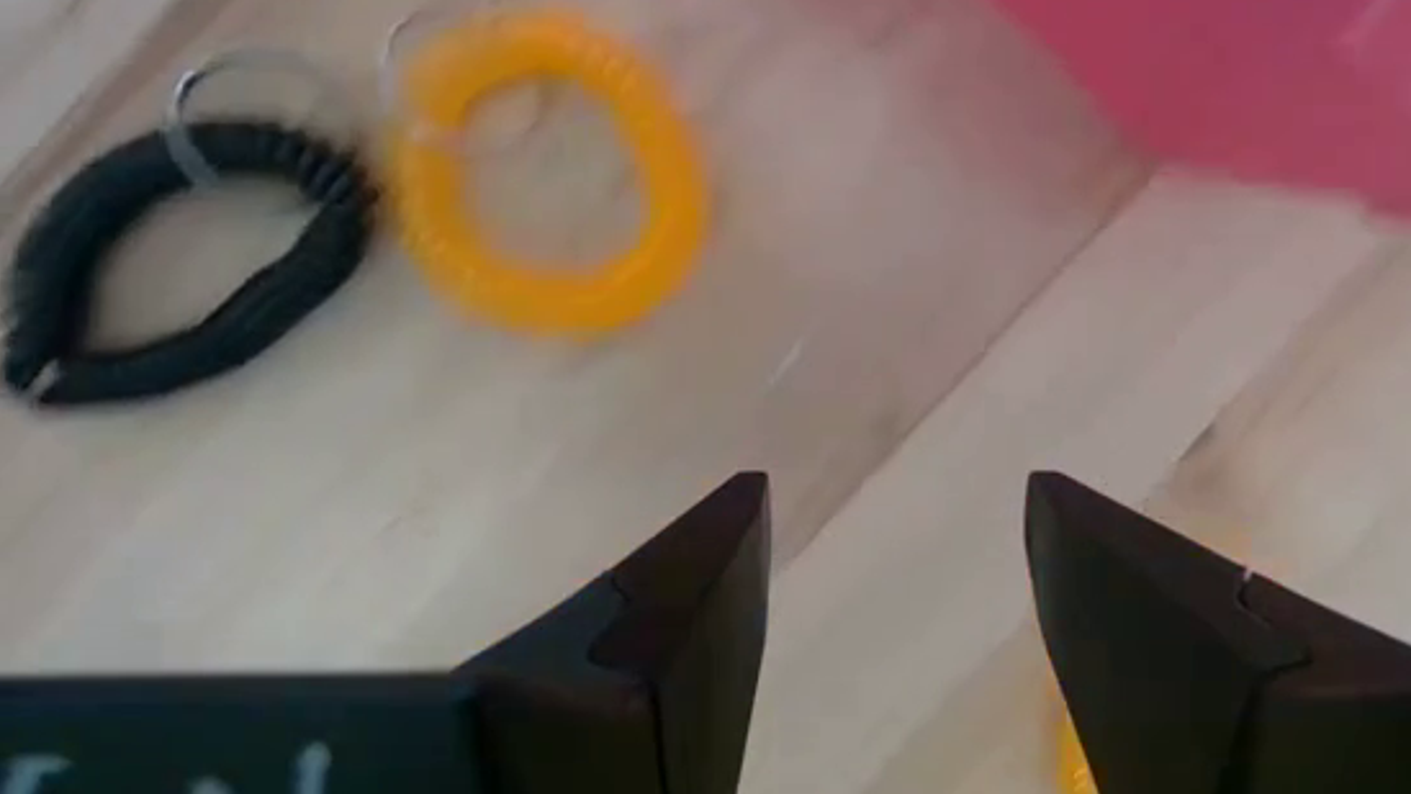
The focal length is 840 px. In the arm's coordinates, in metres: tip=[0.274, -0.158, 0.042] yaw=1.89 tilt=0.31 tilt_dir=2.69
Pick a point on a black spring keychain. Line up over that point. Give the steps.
Black spring keychain: pixel (62, 373)
Spot straight below the gripper: (822, 436)
Offset right in the picture ≈ -0.123 m
Offset up in the picture ≈ 0.016 m
Picture right, in the arm's axes = (cos(yaw), sin(yaw)) = (cos(1.89), sin(1.89)) = (-0.314, 0.949)
Picture up, in the arm's axes = (-sin(yaw), cos(yaw)) = (-0.949, -0.314)
Move = offset right × picture right + offset up × picture up = -0.123 × (-0.314, 0.949) + 0.016 × (-0.949, -0.314) = (0.023, -0.122) m
Target = tip + move = (0.274, -0.158) + (0.023, -0.122) = (0.297, -0.280) m
Distance to move = √(0.023² + (-0.122)²) = 0.124 m
Lined up already (within 0.02 m)? 0.124 ≥ 0.02, so no
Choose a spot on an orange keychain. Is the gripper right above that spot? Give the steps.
Orange keychain: pixel (502, 52)
Spot straight below the gripper: (822, 436)
Offset right in the picture ≈ -0.054 m
Offset up in the picture ≈ 0.067 m
Picture right, in the arm's axes = (cos(yaw), sin(yaw)) = (cos(1.89), sin(1.89)) = (-0.314, 0.949)
Picture up, in the arm's axes = (-sin(yaw), cos(yaw)) = (-0.949, -0.314)
Move = offset right × picture right + offset up × picture up = -0.054 × (-0.314, 0.949) + 0.067 × (-0.949, -0.314) = (-0.047, -0.072) m
Target = tip + move = (0.274, -0.158) + (-0.047, -0.072) = (0.227, -0.230) m
Distance to move = √((-0.047)² + (-0.072)²) = 0.086 m
Lined up (within 0.02 m)? 0.086 ≥ 0.02, so no
